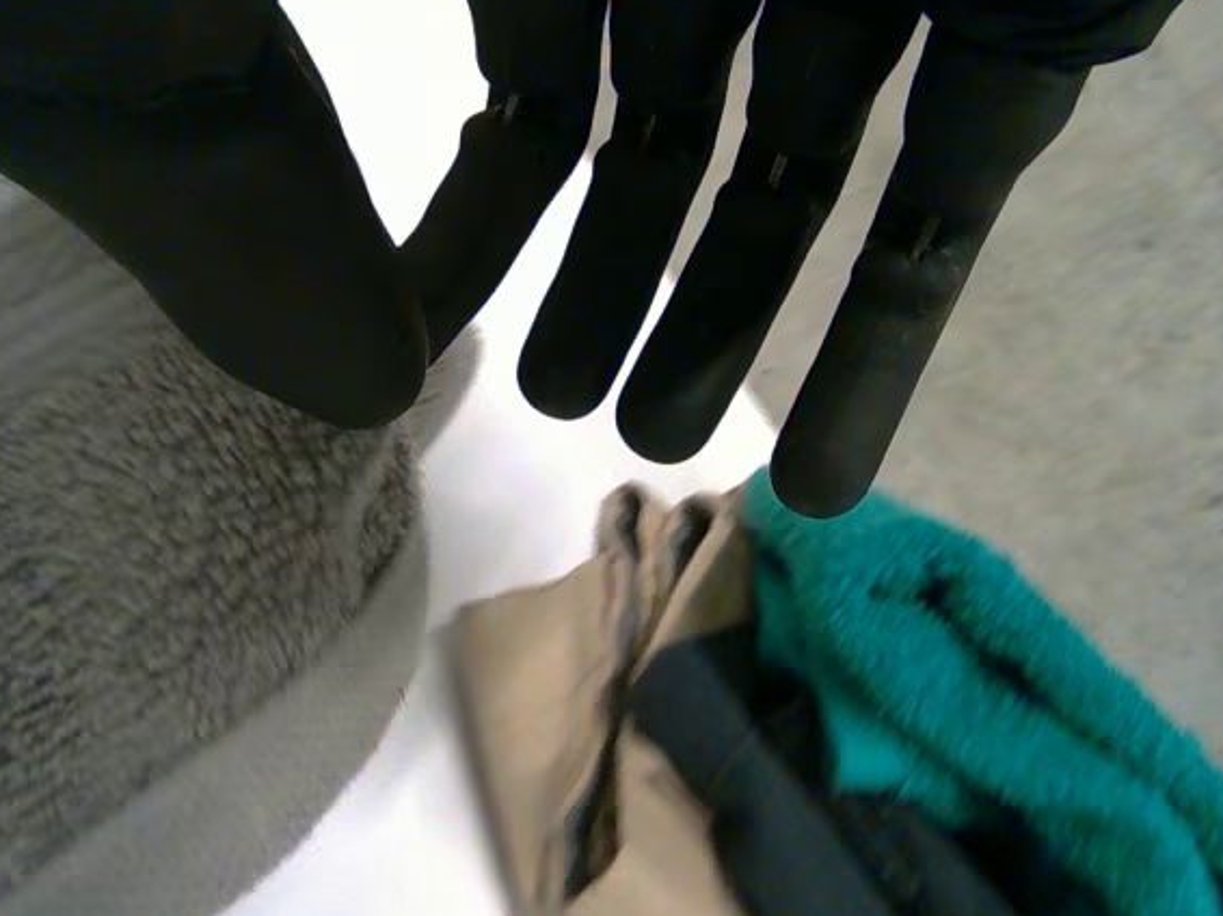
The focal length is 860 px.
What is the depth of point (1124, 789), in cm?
19.4
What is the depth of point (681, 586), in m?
0.286
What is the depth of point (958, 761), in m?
0.204
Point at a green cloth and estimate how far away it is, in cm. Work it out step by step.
Position in the image: (969, 705)
Edge pixels: (935, 815), (1095, 648)
Size in pixels = sqrt((1095 - 935)^2 + (815 - 648)^2) = 231 px
Physical size ≈ 5.7 cm
Distance = focal length * physical size / size in pixels = 860 * 5.7 / 231 = 21.2 cm
